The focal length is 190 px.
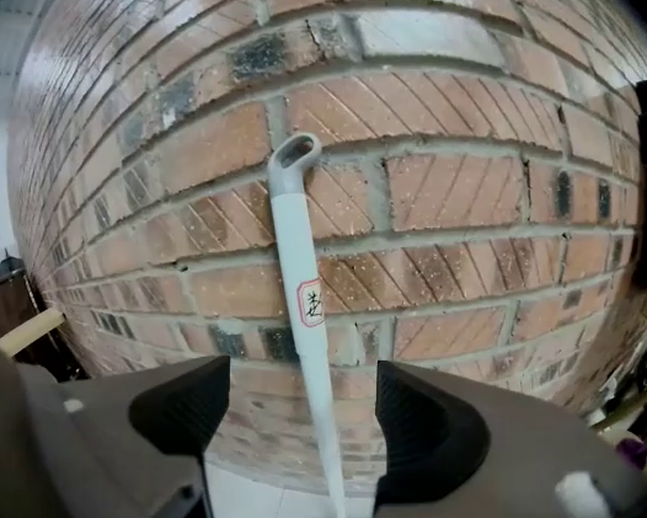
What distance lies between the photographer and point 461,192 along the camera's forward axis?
4.33 inches

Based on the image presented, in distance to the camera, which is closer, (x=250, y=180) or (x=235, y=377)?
(x=250, y=180)

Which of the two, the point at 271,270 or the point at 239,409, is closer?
the point at 271,270

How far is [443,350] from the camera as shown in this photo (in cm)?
14.7

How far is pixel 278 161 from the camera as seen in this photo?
10.5cm

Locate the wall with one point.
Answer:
(484,203)

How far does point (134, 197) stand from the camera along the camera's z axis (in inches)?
5.26

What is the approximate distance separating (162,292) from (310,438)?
1.001 feet

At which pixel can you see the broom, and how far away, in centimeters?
(301, 255), 10.7 centimeters

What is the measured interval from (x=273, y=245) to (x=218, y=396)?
102 mm

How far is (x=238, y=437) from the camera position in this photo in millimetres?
262

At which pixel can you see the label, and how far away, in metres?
[311,303], 0.110 metres

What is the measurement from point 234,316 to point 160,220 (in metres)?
0.119

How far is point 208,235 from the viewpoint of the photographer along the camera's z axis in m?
0.138

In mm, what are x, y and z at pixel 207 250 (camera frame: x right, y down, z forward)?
(-99, -8, 142)

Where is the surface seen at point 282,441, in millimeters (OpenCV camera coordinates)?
(-64, 319, 238)

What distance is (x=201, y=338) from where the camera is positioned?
0.177 meters

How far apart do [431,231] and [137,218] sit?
270 millimetres

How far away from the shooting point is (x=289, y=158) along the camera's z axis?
106 millimetres

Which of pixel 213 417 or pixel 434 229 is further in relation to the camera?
pixel 434 229
